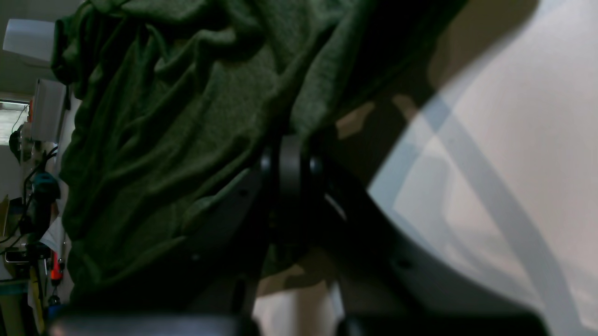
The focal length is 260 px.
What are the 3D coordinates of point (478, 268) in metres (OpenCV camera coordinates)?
(0.064, 0.035, 0.090)

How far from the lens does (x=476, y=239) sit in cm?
9.1

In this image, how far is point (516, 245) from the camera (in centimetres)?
8.4

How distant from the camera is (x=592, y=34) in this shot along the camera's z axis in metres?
0.075

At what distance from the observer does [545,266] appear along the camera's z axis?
0.079m

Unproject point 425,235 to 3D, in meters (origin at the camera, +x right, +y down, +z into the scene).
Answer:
(0.050, 0.026, 0.101)

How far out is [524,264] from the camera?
3.24 inches

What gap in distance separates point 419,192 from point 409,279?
0.194 ft

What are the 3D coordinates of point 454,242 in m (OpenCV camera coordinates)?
(0.058, 0.028, 0.095)

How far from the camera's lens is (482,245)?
90 mm

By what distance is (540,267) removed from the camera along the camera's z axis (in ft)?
0.263

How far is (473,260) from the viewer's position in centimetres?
9.1

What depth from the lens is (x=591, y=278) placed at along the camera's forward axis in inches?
2.87
